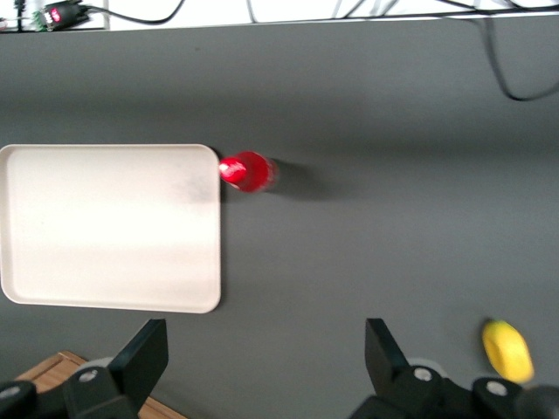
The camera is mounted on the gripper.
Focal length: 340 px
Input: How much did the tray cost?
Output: Can't tell from a photo.
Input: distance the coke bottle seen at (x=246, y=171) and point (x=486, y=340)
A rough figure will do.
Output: 17 inches
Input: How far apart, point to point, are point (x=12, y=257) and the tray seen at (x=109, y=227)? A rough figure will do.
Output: 7 inches
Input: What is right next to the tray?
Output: A red bottle is right next to the tray.
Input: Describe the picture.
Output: A grey table seen from above holds a pale tray, a red bottle and a yellow object, with black robot parts and something wooden near the bottom and cables at the top.
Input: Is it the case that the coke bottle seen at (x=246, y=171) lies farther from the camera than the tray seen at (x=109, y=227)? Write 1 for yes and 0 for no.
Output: 0
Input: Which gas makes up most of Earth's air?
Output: Nitrogen.
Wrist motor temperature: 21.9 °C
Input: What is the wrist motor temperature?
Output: The wrist motor temperature is 21.9 °C.
